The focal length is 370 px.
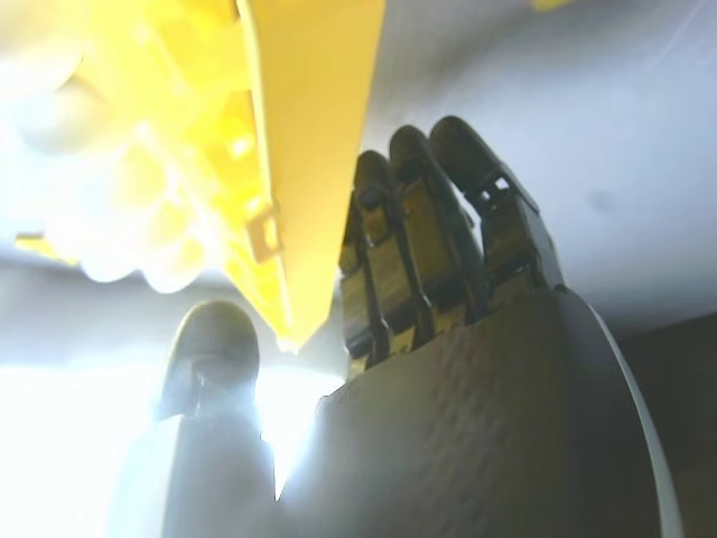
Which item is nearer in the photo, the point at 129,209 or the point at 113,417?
the point at 129,209

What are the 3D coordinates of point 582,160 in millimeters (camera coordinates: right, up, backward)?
(107, 67, -199)

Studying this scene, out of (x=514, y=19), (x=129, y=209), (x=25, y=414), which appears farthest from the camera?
(x=25, y=414)

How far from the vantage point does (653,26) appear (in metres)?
0.13

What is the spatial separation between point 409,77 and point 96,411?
0.46 metres

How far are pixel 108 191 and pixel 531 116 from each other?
8.13 inches

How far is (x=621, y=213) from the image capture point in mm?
240

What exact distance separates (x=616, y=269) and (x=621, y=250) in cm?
3.9

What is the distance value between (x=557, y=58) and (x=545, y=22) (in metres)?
0.02

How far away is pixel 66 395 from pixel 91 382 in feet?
0.09

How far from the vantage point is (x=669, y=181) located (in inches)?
8.16

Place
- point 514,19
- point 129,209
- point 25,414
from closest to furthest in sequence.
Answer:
1. point 514,19
2. point 129,209
3. point 25,414

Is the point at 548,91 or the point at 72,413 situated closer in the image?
the point at 548,91

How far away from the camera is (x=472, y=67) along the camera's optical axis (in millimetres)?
151

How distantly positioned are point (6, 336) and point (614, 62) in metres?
0.58

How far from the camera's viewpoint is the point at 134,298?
1.424 feet

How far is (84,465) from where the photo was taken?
38.7 centimetres

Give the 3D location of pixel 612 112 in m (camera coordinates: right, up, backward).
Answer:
(0.105, 0.079, -0.168)

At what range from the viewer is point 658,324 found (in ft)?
1.47

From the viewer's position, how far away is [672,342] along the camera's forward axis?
0.46 metres

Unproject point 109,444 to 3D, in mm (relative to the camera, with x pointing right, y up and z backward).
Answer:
(-297, -172, -395)

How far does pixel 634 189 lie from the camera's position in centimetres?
21.7

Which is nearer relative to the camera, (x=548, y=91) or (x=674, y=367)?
(x=548, y=91)
